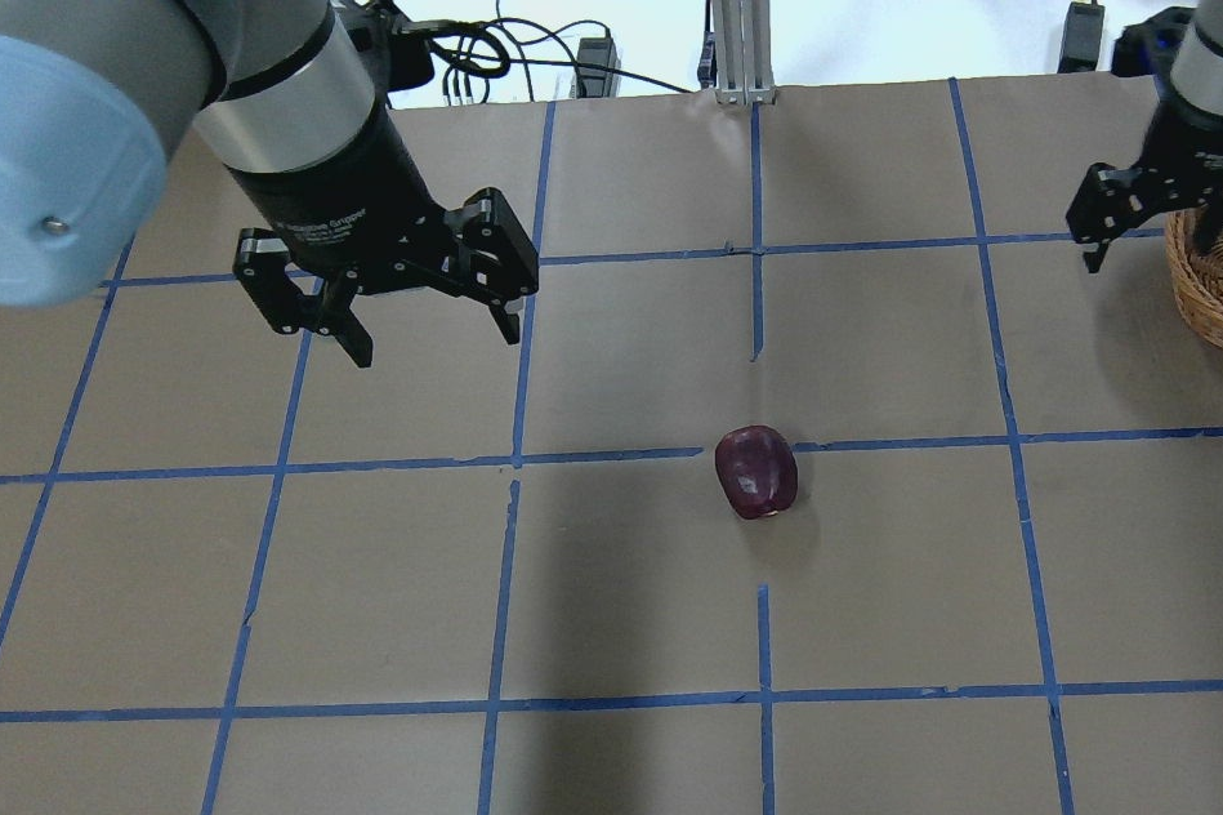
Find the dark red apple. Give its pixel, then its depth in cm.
(755, 466), 80.2 cm
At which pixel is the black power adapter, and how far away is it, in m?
(1080, 49), 1.153 m
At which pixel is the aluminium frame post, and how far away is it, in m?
(744, 50), 0.995 m
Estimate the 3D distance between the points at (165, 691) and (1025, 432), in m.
0.833
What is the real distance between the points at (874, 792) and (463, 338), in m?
0.610
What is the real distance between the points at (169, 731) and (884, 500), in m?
0.680
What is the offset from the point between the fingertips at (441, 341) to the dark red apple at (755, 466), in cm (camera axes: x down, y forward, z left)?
7.7, 25.0, -19.7
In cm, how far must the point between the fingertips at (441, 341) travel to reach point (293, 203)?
16.0
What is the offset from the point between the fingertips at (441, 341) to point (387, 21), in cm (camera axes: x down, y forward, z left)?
-14.5, -10.3, -0.7
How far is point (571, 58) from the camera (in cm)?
118.7
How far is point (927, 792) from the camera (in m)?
0.745
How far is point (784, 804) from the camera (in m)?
0.746
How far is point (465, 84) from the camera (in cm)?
116.3
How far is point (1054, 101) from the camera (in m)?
1.044
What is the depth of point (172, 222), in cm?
104.4
